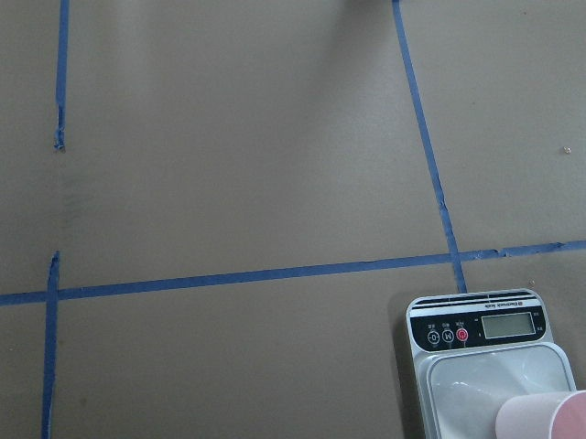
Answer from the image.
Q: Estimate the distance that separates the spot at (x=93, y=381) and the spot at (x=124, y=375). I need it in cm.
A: 2.7
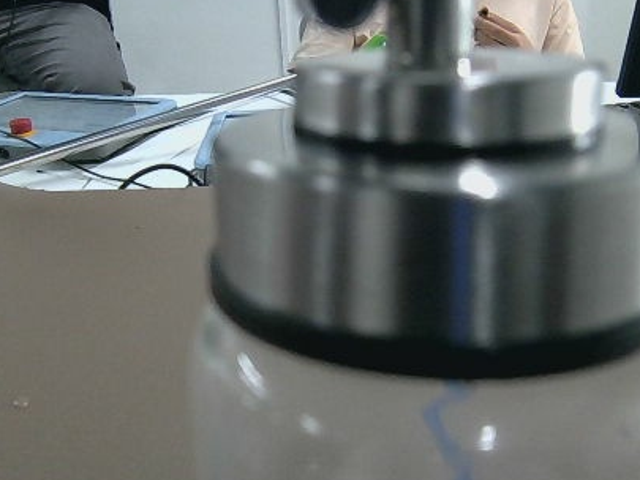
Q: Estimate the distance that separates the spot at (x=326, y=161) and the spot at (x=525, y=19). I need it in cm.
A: 120.6
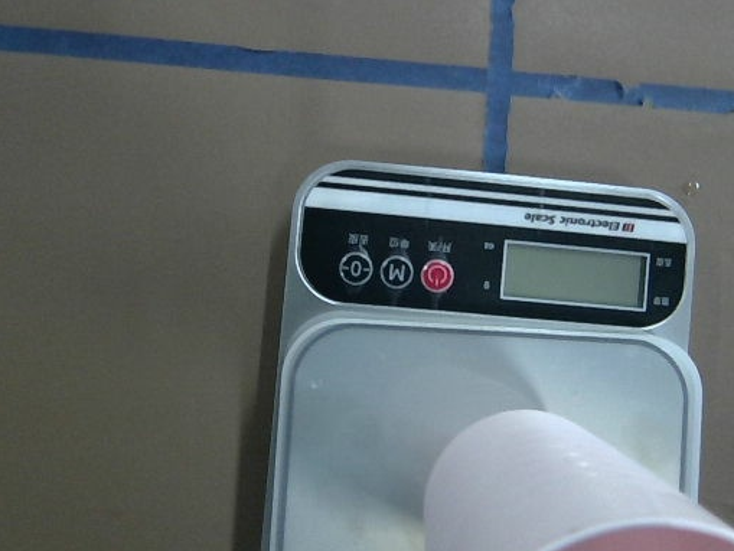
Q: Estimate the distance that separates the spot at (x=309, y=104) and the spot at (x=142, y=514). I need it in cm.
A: 16.6
